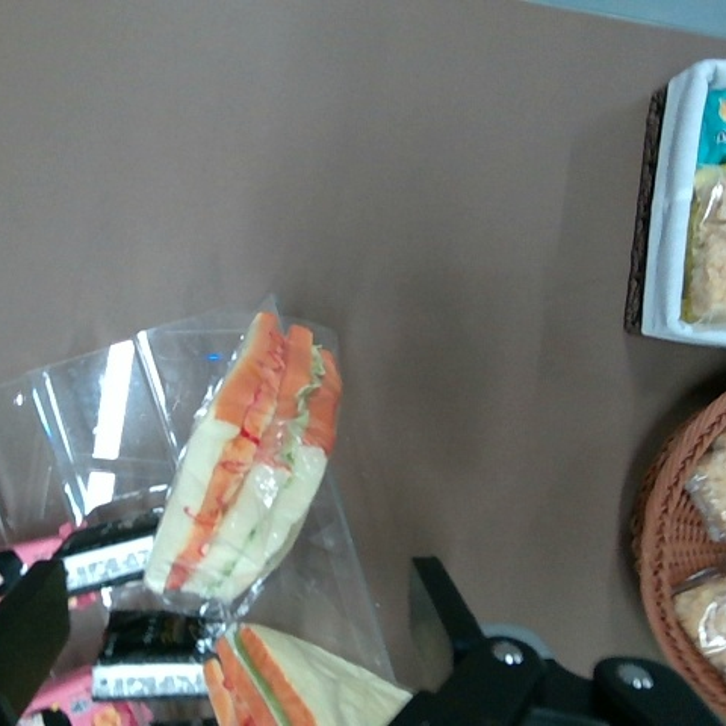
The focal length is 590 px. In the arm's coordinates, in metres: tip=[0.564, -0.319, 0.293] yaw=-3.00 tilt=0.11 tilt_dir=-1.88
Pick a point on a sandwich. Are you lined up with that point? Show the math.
Sandwich: pixel (251, 462)
Spot straight below the gripper: (247, 500)
Error right in the picture ≈ 0.002 m
Error up in the picture ≈ 0.017 m
Picture right, in the arm's axes = (cos(yaw), sin(yaw)) = (cos(-3.00), sin(-3.00)) = (-0.990, -0.141)
Picture up, in the arm's axes = (-sin(yaw), cos(yaw)) = (0.141, -0.990)
Move = error right · picture right + error up · picture up = 0.002 · (-0.990, -0.141) + 0.017 · (0.141, -0.990) = (0.000, -0.017) m
New position = tip + move = (0.564, -0.319) + (0.000, -0.017) = (0.564, -0.336) m
Distance to move = √(0.000² + (-0.017)²) = 0.017 m
Lined up (within 0.02 m)? 0.017 < 0.02, so yes
